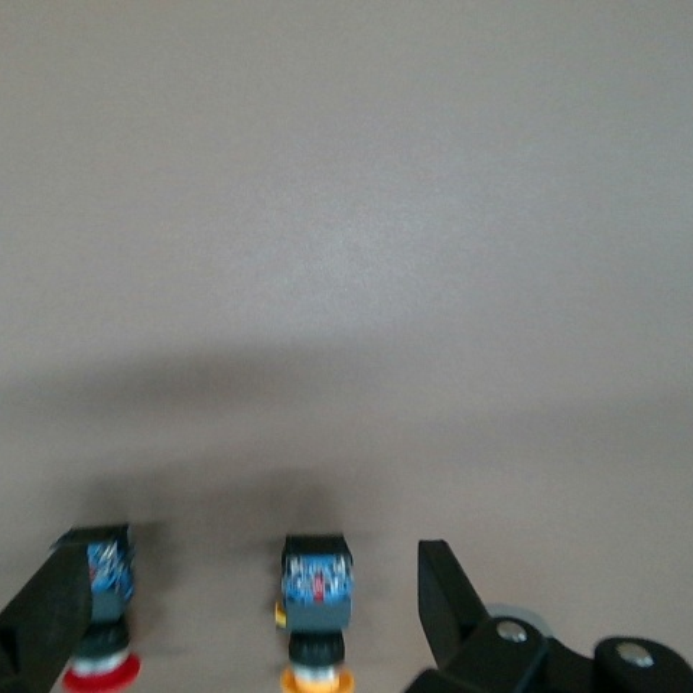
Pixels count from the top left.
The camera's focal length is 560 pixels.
Relative to where the gripper currently aims, the yellow button at pixel x=315, y=605 lies 24 mm to the right and 81 mm down.
The along-axis distance from the fingertips to the yellow button at pixel x=315, y=605 works out to 105 mm.
